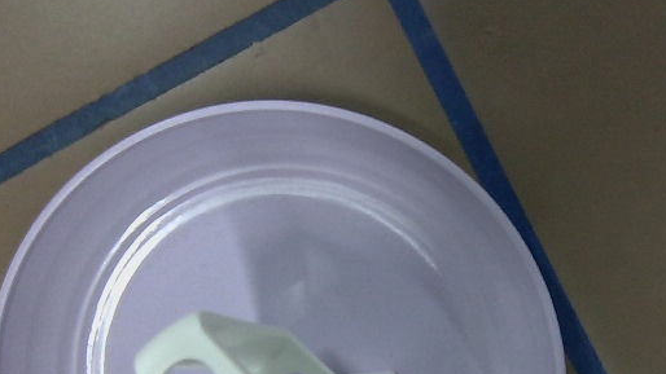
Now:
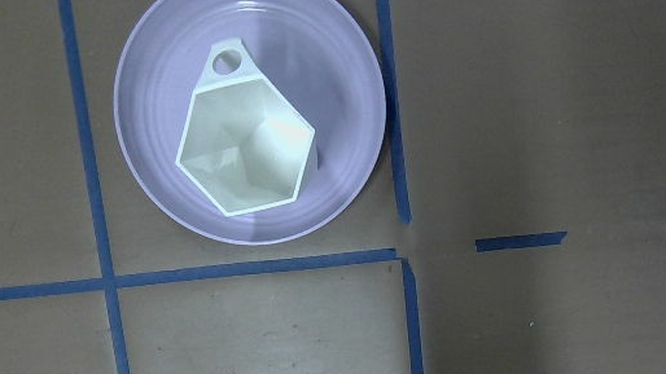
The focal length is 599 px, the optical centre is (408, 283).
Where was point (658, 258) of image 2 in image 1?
out of view
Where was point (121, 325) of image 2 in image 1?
out of view
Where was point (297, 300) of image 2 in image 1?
out of view
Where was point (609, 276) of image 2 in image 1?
out of view
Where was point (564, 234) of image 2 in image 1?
out of view
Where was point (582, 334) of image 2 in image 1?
out of view
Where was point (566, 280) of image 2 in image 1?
out of view
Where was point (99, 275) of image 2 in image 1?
out of view
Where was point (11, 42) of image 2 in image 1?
out of view
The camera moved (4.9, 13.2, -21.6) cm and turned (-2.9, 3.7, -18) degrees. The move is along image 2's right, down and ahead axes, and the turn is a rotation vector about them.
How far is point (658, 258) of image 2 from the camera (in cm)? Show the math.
In image 1: out of view, so can't triangulate
Depth by eye: about 48.6 cm
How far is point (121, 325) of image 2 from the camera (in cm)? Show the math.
In image 1: out of view, so can't triangulate
Depth by eye: about 48.6 cm
